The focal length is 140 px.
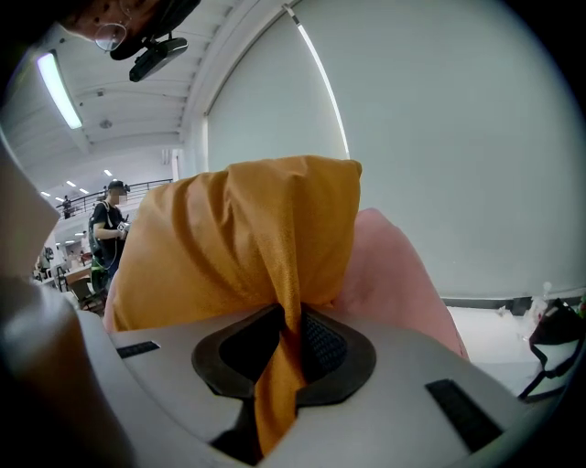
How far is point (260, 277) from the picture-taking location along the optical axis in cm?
10.9

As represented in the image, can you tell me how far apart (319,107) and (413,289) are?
2.743 feet

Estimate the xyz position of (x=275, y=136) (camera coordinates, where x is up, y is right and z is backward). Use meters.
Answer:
(0.630, -0.119, -0.772)

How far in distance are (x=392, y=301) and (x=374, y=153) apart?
21.48 inches

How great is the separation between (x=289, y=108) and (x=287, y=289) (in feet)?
3.17

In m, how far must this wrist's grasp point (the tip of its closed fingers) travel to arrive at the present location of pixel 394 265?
0.17

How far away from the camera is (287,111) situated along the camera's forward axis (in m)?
0.67

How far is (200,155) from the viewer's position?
1487 mm

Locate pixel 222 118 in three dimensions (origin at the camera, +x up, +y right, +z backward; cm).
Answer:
(127.0, -78.1, -113.7)

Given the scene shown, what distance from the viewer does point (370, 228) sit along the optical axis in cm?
22.9

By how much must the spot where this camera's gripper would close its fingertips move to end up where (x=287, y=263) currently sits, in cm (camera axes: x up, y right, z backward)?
(3.1, 0.3, 0.6)

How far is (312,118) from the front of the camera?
59.3 centimetres

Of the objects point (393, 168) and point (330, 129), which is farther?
point (330, 129)

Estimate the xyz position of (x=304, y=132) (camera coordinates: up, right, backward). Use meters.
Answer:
(0.556, 0.059, -0.645)

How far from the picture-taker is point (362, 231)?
232 mm

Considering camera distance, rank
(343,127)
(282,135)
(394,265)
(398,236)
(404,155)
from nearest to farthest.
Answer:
(394,265)
(398,236)
(404,155)
(343,127)
(282,135)

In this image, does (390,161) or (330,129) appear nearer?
(390,161)

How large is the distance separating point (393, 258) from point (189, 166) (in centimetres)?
244.4

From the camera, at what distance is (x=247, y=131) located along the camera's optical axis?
917 mm

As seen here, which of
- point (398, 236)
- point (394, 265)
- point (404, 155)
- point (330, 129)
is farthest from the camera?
point (330, 129)

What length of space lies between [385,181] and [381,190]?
0.04m

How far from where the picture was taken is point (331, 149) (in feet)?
1.92

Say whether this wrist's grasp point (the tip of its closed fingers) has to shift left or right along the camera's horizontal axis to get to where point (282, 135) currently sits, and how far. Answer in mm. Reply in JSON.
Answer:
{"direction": "left", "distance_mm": 61}

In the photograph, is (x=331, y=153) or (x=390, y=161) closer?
(x=390, y=161)

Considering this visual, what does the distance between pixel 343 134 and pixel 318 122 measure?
174 millimetres

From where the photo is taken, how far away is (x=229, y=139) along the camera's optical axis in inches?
43.46
